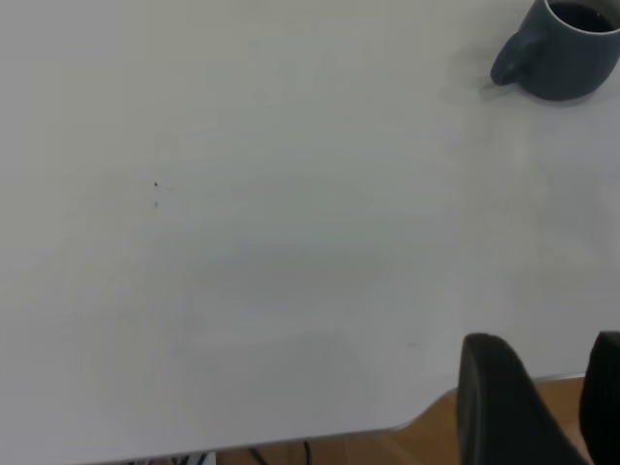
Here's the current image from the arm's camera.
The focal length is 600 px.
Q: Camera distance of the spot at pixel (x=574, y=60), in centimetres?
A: 52.1
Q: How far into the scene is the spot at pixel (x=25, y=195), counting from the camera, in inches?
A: 21.1
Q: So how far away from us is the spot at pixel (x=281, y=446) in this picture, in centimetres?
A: 46.8
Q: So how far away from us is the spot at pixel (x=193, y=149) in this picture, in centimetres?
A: 55.6
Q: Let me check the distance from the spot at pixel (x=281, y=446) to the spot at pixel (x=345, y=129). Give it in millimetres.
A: 287
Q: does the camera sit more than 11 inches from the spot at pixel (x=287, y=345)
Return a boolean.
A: true
